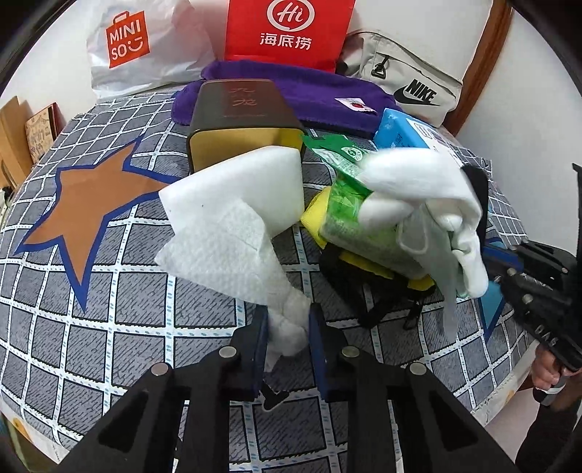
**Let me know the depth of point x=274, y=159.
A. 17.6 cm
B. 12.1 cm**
B

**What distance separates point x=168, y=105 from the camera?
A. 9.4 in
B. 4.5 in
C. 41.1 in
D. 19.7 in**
A

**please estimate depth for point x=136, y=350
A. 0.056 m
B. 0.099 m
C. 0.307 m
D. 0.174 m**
B

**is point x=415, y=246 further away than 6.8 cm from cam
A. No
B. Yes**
B

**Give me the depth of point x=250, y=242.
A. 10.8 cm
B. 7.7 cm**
A

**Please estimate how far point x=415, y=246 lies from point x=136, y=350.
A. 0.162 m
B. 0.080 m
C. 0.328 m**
A

